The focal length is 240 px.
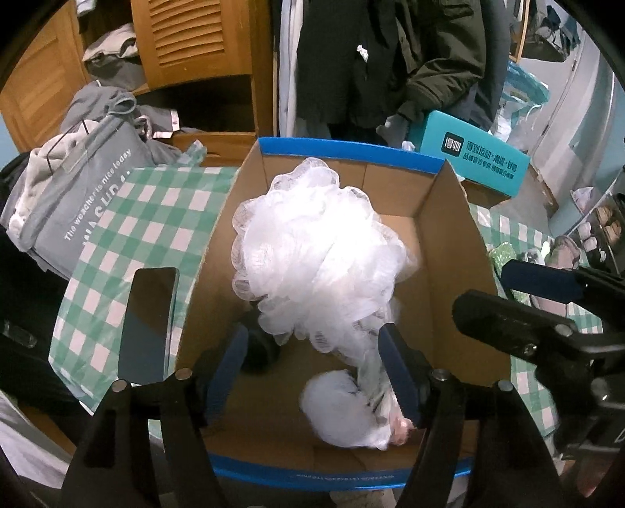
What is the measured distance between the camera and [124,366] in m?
0.207

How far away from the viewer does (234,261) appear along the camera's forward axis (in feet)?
0.678

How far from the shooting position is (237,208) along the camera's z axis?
0.207m

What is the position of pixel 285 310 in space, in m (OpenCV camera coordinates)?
(-0.018, 0.033, 0.166)

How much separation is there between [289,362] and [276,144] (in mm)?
236

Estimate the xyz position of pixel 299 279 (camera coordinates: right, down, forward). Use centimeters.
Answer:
(-0.8, 1.0, 15.2)

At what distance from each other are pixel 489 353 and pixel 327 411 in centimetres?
13.5

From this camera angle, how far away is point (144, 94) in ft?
1.788

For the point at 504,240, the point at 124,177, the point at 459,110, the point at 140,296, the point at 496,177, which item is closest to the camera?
the point at 140,296

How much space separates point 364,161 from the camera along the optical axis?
252 millimetres

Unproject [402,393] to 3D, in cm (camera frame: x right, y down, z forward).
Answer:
(3.4, 4.9, 7.6)

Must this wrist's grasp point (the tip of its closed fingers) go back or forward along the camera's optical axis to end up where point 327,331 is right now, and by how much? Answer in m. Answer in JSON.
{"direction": "forward", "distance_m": 0.039}

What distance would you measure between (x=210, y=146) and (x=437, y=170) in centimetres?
74.9

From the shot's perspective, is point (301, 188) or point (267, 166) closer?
point (301, 188)

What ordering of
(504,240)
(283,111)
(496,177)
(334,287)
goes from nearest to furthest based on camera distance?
(334,287) → (504,240) → (496,177) → (283,111)

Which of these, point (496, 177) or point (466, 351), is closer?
point (466, 351)

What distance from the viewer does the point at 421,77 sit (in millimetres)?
373

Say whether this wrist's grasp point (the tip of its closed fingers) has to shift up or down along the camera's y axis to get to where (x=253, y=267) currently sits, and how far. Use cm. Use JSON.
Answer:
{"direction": "up", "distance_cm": 3.2}

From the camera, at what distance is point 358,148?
0.786 ft

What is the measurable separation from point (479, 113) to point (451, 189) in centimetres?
41.8

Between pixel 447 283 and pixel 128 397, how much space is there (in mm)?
271

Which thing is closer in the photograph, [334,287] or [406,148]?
[334,287]

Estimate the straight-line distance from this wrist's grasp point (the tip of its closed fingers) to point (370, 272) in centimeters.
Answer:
5.4

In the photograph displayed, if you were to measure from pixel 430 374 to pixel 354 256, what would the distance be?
0.306ft

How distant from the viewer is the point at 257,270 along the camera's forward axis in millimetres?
162

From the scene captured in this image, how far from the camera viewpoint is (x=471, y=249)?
0.606ft

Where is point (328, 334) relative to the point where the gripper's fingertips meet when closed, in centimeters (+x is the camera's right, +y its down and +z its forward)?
(1.3, 1.7, 4.0)
